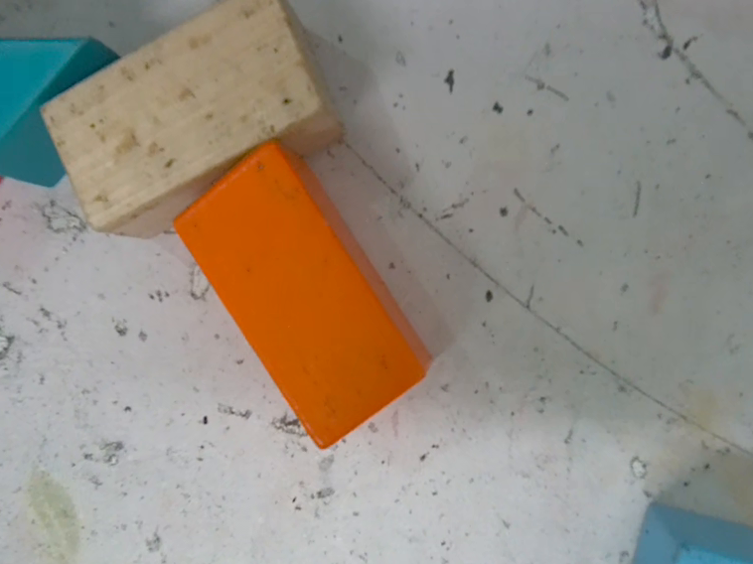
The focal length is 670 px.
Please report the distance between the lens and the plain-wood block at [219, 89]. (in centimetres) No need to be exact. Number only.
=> 15
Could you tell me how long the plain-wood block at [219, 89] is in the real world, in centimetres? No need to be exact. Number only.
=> 6
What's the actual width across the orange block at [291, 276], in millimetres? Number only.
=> 31
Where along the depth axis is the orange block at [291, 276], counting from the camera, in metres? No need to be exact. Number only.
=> 0.15
